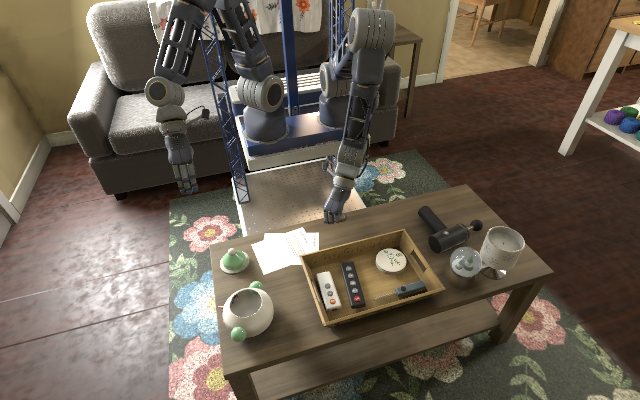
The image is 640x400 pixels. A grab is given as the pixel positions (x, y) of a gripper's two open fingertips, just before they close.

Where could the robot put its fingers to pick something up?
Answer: [[255, 304], [279, 307]]

